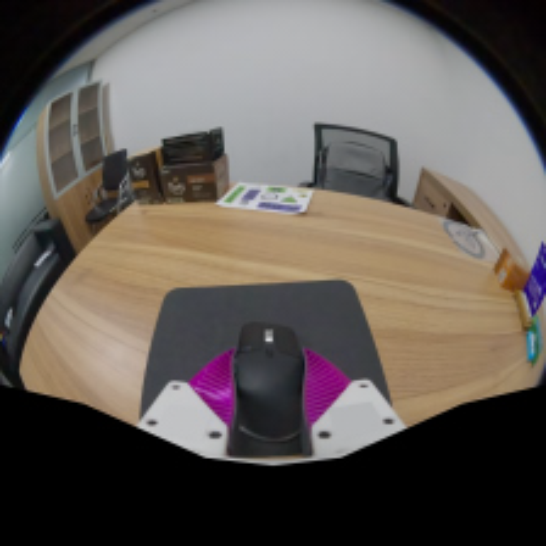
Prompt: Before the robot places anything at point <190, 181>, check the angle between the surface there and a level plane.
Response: 90°

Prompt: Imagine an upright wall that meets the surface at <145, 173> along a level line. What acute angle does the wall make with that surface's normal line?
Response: 89°

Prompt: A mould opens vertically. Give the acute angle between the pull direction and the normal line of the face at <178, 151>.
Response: 84°

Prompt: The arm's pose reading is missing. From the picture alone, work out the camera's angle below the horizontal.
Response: 45°

